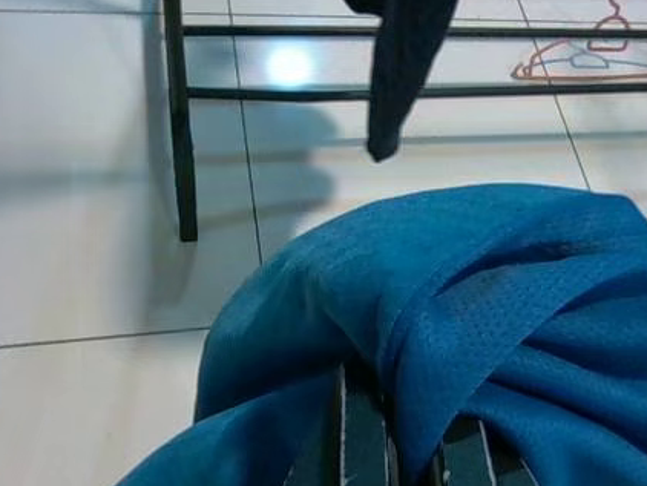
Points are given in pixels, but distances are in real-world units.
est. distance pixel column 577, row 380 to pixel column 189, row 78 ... 37 inches
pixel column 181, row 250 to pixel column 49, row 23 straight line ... 17 inches
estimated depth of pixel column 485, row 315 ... 3 inches
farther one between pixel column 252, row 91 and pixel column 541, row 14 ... pixel column 541, row 14
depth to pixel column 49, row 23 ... 39 inches
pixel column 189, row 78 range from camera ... 38 inches
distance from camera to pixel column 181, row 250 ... 33 inches
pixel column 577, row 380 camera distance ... 4 inches
